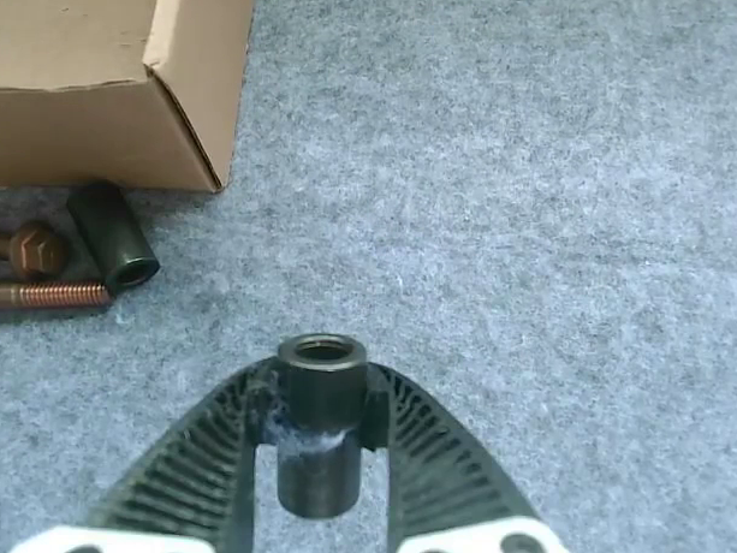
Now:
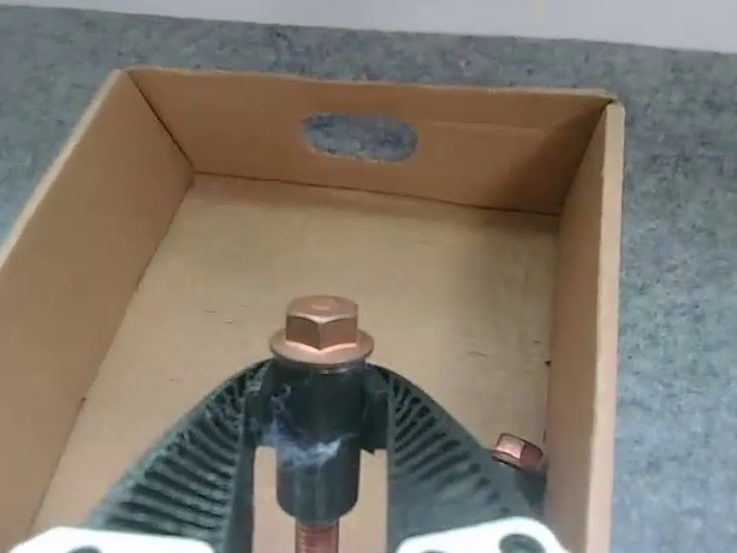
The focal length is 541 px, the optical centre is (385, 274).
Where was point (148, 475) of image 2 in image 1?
on the gripper
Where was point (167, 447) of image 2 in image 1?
on the gripper
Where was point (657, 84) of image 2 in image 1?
out of view
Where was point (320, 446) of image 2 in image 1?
moved
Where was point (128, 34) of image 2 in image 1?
out of view
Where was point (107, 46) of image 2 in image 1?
out of view
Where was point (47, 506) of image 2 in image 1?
out of view
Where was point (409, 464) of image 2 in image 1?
on the gripper
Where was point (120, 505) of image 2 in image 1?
on the gripper
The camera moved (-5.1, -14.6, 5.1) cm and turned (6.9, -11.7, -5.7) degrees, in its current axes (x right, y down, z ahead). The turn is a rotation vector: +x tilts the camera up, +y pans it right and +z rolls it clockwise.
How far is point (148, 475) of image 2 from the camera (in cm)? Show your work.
Same point in image 1: it moves with the camera, so can't triangulate
Depth by eye ≈ 8.8 cm
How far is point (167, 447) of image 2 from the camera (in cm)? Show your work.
Same point in image 1: it moves with the camera, so can't triangulate
Depth by eye ≈ 9.4 cm
